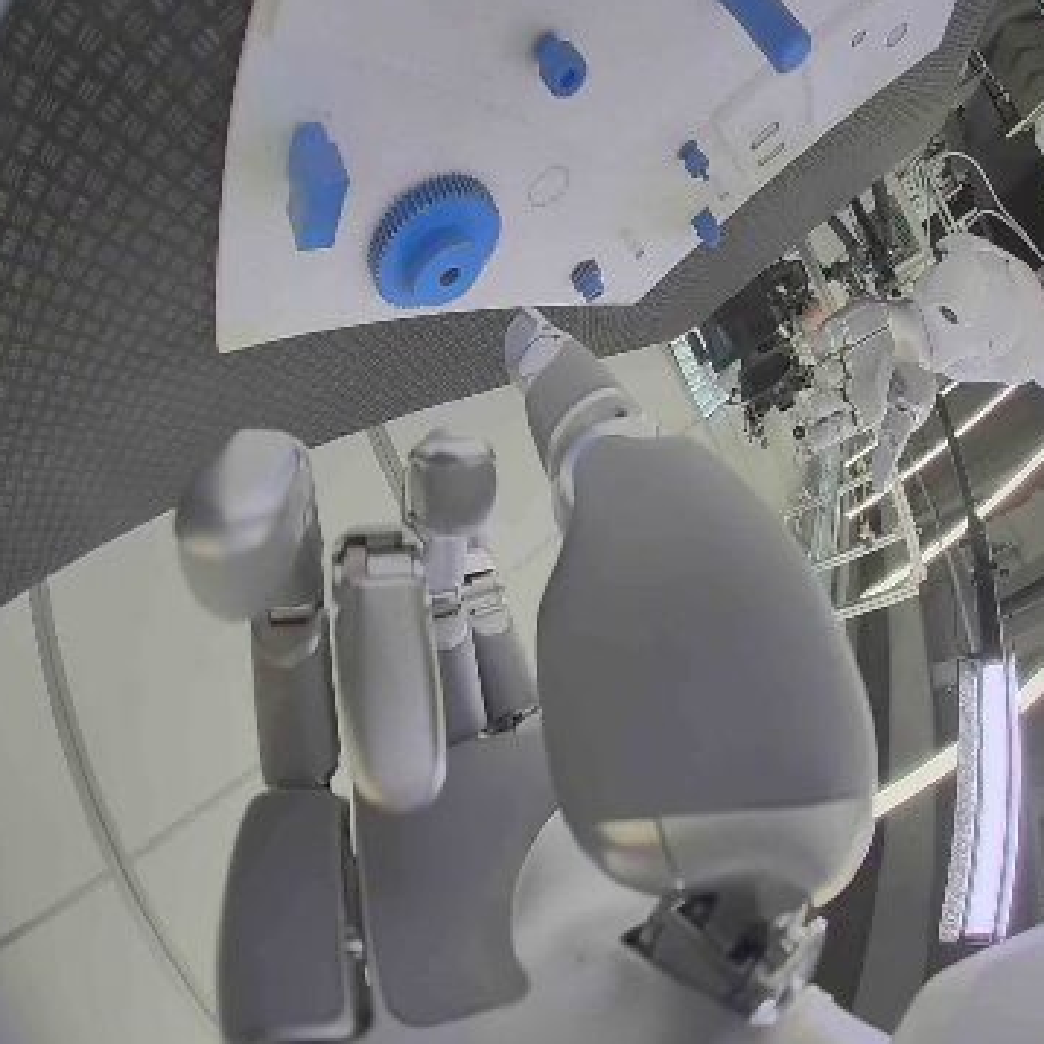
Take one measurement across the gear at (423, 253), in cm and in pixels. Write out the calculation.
True size ≈ 5.8 cm
Edge pixels: (381, 296), (486, 191)
Size in pixels = √((486 - 381)² + (296 - 191)²) = 148 px
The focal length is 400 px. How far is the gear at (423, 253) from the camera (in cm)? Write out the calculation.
Distance = focal length × true size / size in pixels = 400 × 5.8 / 148 = 15.7 cm
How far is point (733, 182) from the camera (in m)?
0.263
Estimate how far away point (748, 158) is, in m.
0.233
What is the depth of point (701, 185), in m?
0.251
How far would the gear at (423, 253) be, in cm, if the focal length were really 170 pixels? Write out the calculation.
Distance = focal length × true size / size in pixels = 170 × 5.8 / 148 = 6.7 cm
